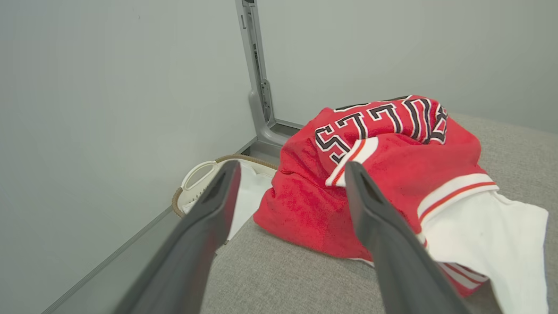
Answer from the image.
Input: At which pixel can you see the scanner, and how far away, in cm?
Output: I don't see the scanner anywhere in the frame.
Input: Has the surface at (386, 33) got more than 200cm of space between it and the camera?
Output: no
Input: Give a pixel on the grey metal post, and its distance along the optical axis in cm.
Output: (259, 79), 90cm
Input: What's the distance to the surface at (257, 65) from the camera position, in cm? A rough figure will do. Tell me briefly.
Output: Roughly 88cm from the viewpoint.
